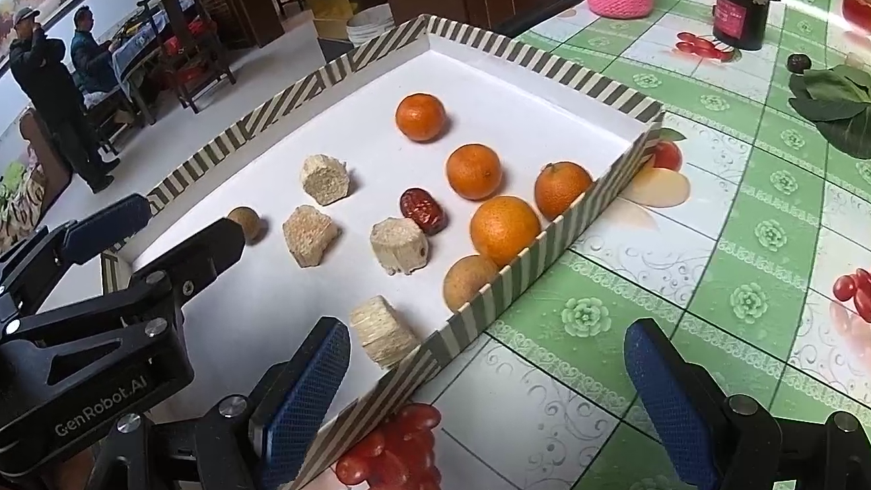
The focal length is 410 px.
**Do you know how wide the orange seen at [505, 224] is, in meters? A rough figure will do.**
0.03

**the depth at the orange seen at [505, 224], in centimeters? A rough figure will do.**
18

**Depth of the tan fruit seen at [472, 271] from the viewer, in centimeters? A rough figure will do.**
17

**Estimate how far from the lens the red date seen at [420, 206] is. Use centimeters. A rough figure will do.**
21

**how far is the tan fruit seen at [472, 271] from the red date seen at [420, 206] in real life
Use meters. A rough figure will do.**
0.06

